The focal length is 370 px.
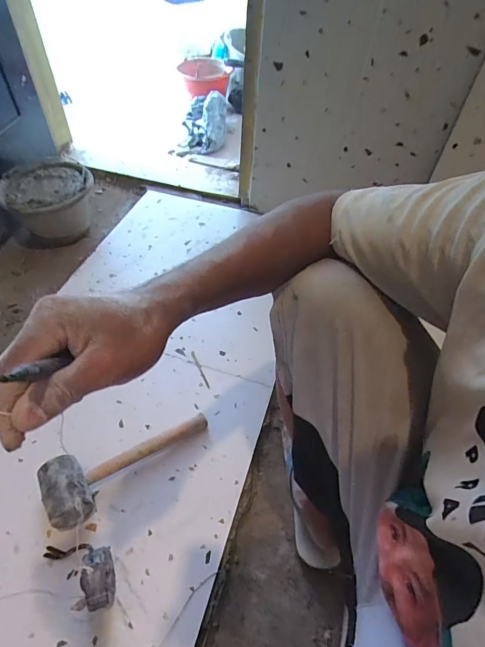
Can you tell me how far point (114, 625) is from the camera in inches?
20.75

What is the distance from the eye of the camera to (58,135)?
1321mm

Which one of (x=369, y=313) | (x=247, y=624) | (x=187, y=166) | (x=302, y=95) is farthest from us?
(x=187, y=166)

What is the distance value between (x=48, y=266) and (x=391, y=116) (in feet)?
3.158

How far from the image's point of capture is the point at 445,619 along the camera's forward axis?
0.233 meters

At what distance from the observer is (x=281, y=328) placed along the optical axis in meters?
0.387

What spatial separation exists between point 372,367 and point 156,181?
4.097 feet

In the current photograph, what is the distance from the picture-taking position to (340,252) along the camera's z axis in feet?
1.183

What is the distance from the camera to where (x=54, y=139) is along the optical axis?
4.223ft

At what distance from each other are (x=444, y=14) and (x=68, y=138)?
1.262m

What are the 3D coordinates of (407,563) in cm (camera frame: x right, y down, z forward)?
(12.4, 18.1, 27.9)

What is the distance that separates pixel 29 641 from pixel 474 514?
630mm

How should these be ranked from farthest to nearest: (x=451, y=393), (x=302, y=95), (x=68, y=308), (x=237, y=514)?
1. (x=302, y=95)
2. (x=237, y=514)
3. (x=451, y=393)
4. (x=68, y=308)

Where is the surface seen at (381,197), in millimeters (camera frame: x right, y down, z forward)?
(122, -111, 331)

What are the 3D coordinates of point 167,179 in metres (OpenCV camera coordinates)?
(-0.287, -0.549, 1.394)

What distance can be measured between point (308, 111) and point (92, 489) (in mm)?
983

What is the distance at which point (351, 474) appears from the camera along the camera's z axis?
35.5 centimetres

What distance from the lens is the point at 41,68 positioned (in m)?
1.212

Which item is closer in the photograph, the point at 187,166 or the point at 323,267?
the point at 323,267

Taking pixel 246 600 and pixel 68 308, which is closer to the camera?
pixel 68 308

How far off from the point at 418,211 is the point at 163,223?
972mm

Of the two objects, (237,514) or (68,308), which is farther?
(237,514)

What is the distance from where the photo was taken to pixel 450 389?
0.291 m
